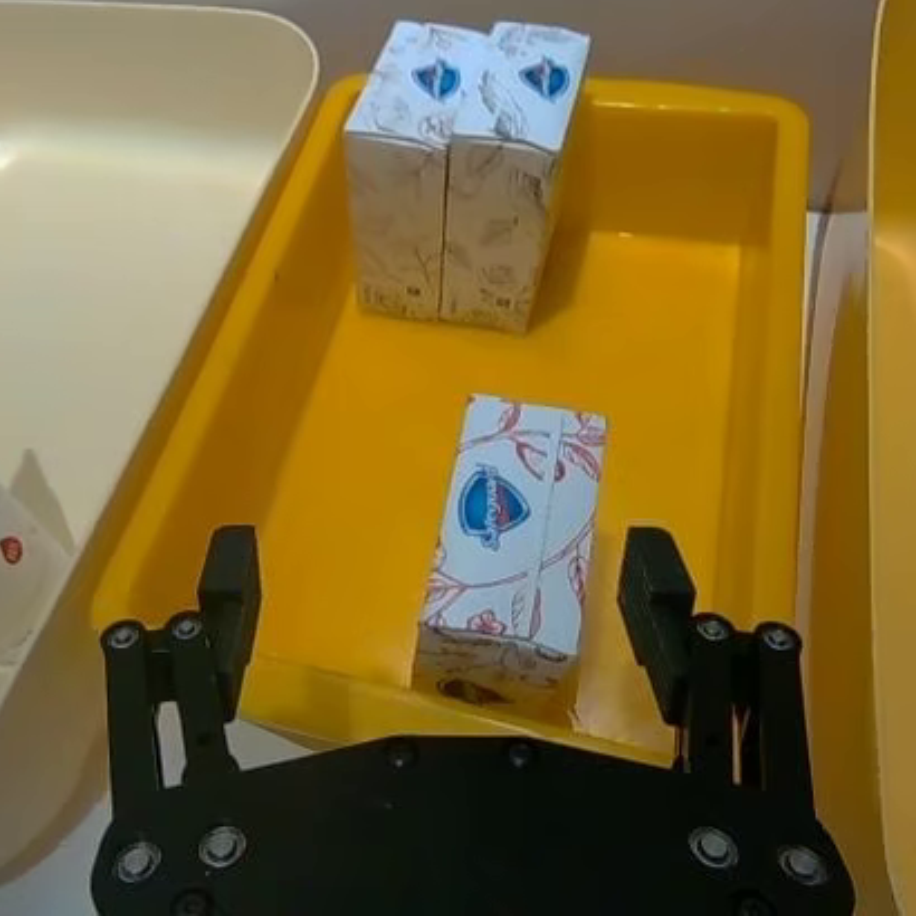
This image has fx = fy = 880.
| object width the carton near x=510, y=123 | 3.4 cm |
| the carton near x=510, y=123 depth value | 27.4 cm |
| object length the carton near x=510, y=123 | 11.1 cm |
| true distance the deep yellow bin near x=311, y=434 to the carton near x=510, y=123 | 13.9 cm |
